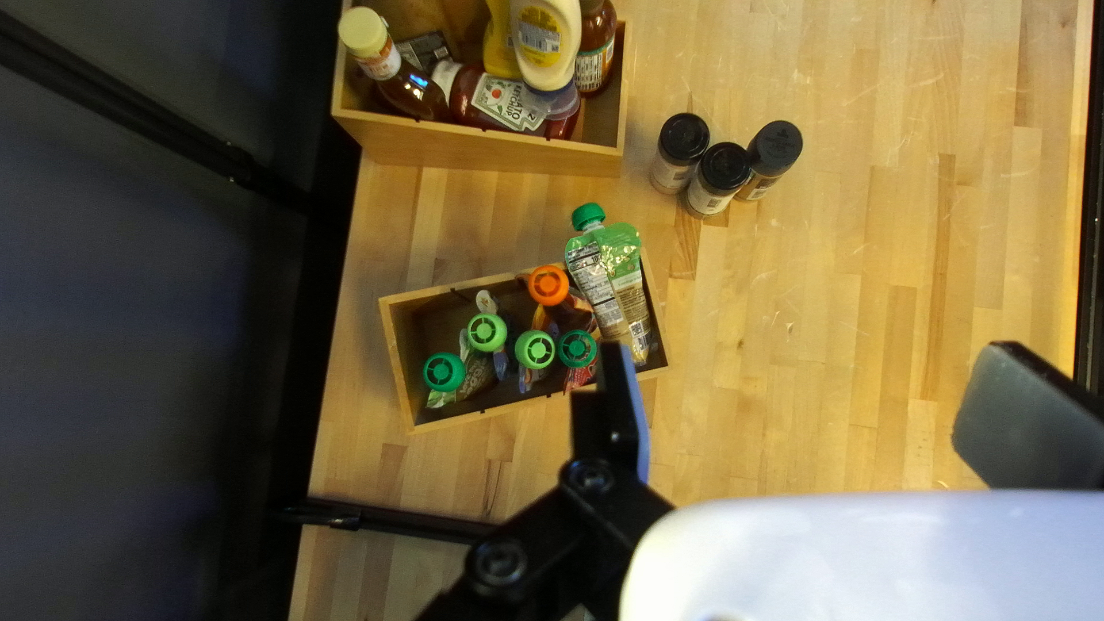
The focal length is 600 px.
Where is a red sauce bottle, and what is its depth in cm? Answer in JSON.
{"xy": [485, 95], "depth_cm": 60.6}
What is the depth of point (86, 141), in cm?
53.3
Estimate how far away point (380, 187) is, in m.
0.671
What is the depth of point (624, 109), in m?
0.598
